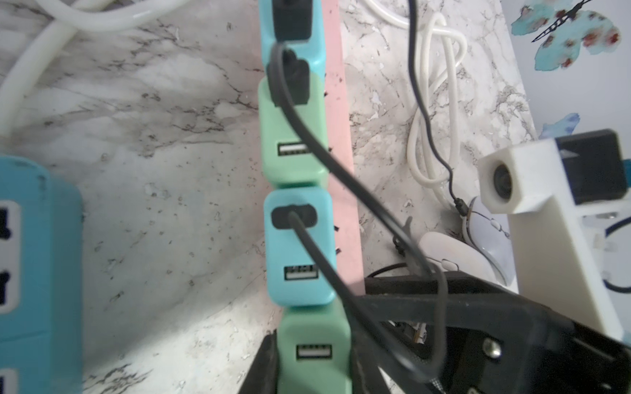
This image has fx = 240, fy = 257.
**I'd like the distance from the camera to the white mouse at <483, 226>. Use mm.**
approximately 245 millimetres

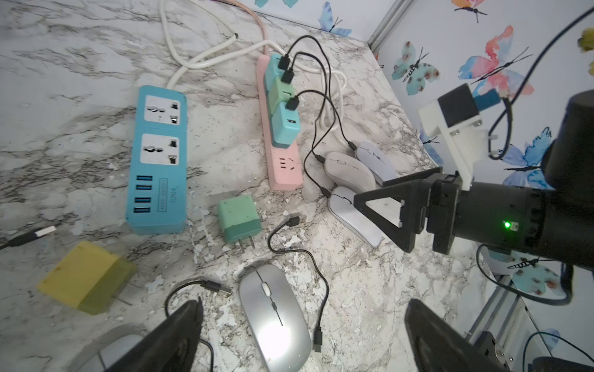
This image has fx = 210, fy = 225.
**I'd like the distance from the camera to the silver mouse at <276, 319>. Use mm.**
approximately 224 millimetres

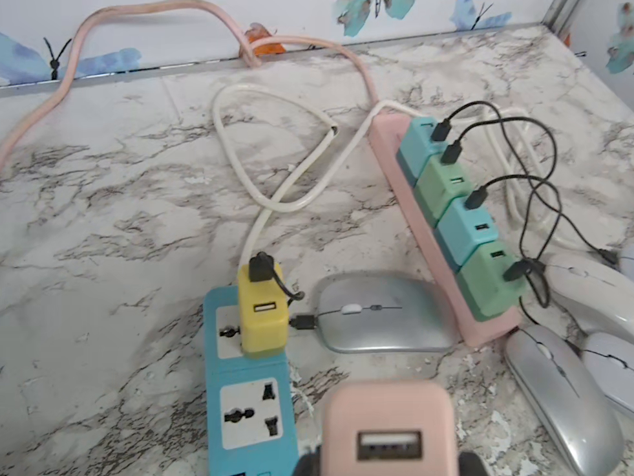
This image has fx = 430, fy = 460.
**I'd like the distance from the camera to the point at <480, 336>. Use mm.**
approximately 325 millimetres

